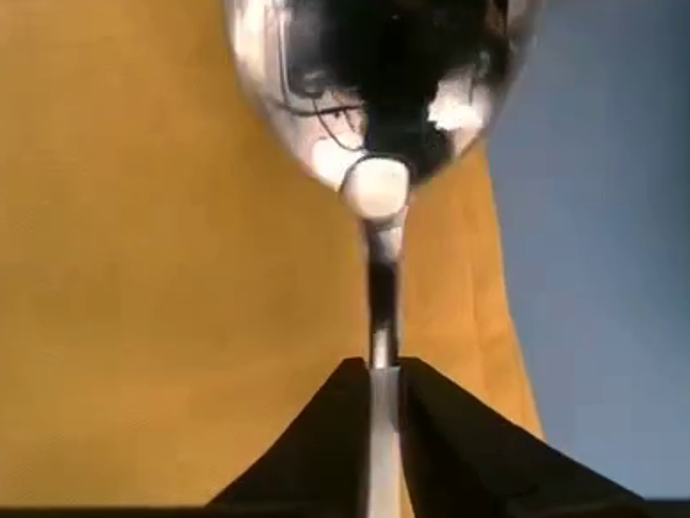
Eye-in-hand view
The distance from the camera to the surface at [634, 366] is 17 centimetres.
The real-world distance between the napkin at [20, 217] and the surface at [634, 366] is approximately 16 centimetres.
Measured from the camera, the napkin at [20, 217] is 9 centimetres away.
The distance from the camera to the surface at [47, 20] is 9 centimetres.
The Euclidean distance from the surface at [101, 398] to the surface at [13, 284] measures 3 centimetres.
